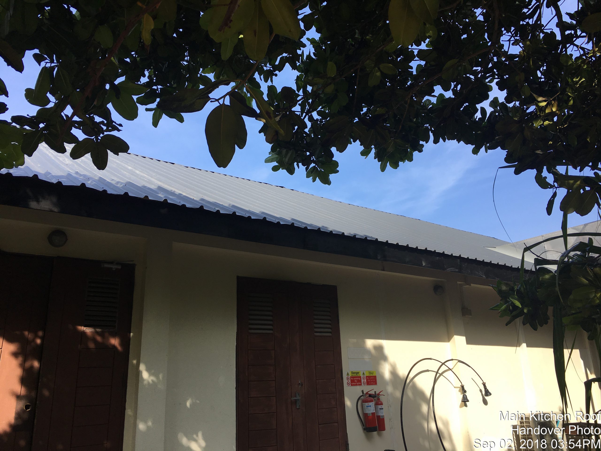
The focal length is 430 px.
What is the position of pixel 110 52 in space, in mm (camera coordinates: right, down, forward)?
(-719, -654, 1612)

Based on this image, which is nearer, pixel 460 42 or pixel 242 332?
pixel 460 42

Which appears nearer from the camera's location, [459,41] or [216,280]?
[459,41]

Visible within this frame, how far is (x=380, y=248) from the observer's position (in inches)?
204

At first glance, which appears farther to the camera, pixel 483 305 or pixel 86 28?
pixel 483 305

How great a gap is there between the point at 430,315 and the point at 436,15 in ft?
19.6

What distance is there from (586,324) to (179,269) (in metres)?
3.66

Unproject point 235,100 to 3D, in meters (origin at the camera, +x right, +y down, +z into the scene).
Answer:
(-0.21, -0.41, 1.38)

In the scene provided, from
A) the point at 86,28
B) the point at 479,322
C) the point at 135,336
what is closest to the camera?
the point at 86,28

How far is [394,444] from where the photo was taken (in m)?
5.55

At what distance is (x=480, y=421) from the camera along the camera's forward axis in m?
6.38

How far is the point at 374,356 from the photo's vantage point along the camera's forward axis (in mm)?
5781

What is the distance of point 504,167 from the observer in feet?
7.74

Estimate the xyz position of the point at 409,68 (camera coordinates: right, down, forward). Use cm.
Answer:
(83, -118, 321)

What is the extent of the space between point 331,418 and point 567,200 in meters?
3.99

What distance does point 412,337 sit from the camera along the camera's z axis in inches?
246

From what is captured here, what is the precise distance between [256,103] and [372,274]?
5030 millimetres

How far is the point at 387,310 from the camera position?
615 cm

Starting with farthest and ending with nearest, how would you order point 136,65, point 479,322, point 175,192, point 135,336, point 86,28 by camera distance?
point 479,322 → point 175,192 → point 135,336 → point 136,65 → point 86,28

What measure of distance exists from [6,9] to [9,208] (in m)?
2.70

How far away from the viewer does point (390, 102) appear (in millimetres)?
3078

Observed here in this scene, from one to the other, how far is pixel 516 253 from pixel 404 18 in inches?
409

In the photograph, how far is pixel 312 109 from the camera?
3170mm
